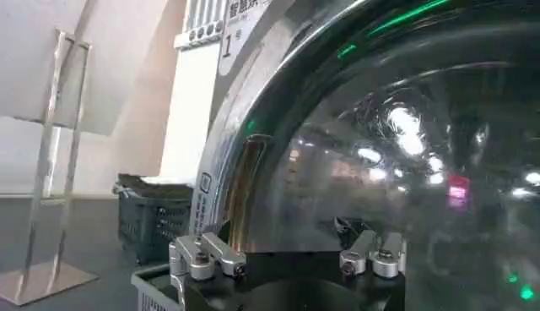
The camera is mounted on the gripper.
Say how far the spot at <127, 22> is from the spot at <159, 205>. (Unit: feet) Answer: 3.0
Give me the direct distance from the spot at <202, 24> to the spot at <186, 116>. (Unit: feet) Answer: 1.9
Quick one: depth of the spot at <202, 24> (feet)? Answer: 5.8
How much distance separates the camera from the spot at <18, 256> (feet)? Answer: 4.7
